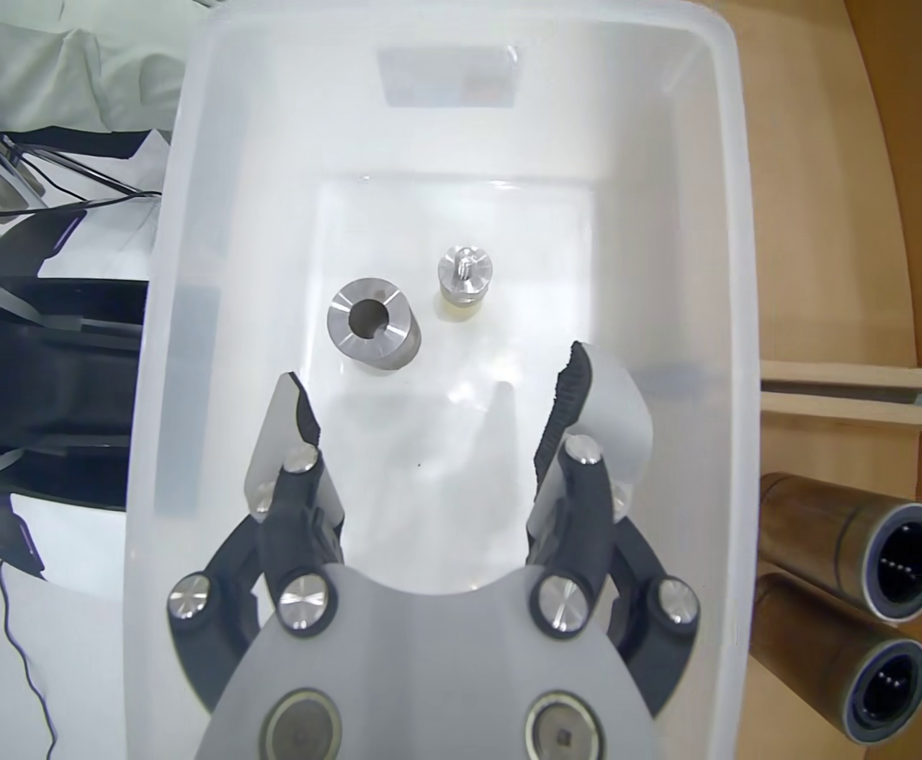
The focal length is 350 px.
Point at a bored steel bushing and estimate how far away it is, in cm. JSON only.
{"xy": [373, 324], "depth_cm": 16.2}
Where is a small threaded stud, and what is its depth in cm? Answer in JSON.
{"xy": [465, 277], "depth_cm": 15.5}
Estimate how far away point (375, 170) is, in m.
0.211
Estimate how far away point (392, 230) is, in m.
0.209
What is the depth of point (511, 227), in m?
0.208
